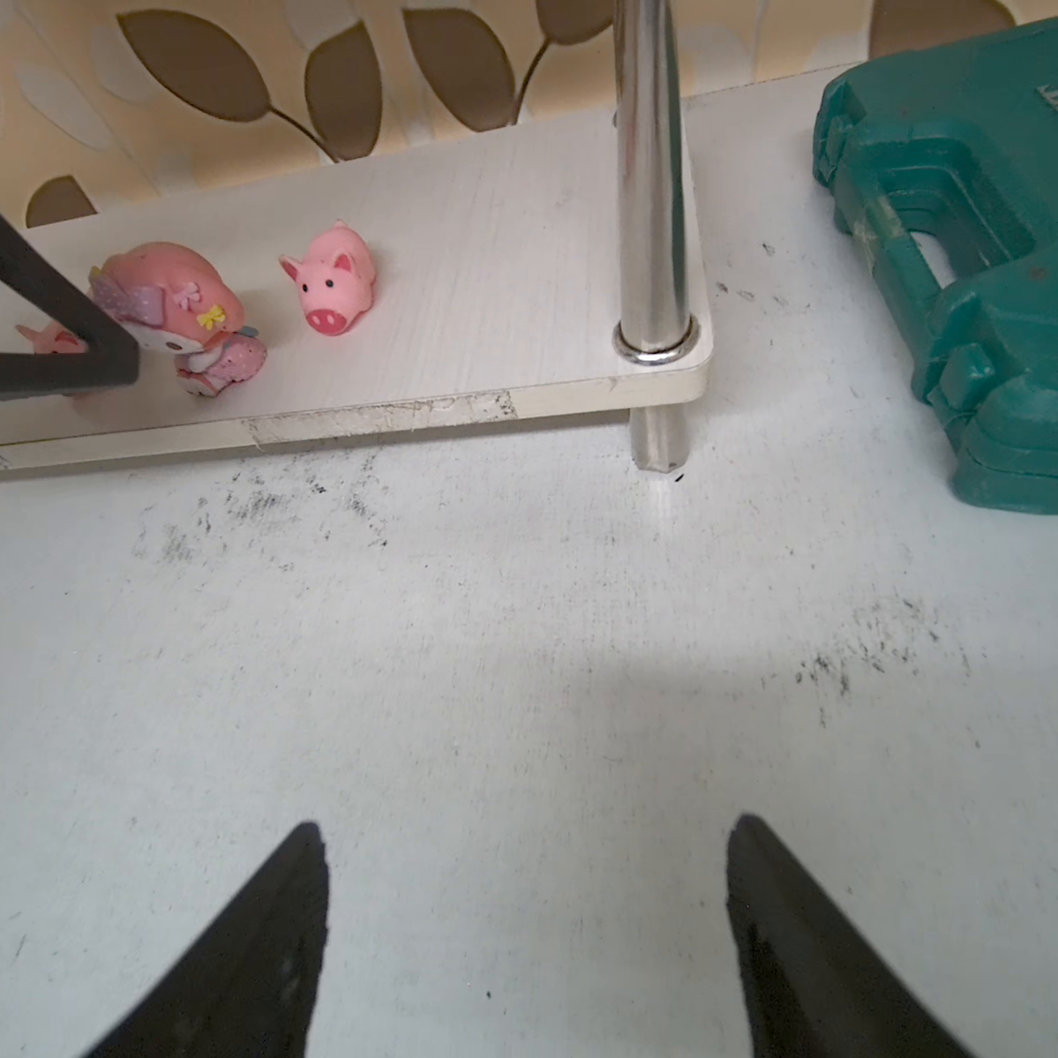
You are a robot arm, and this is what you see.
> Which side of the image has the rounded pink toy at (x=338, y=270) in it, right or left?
left
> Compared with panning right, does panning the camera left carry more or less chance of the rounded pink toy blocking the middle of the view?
more
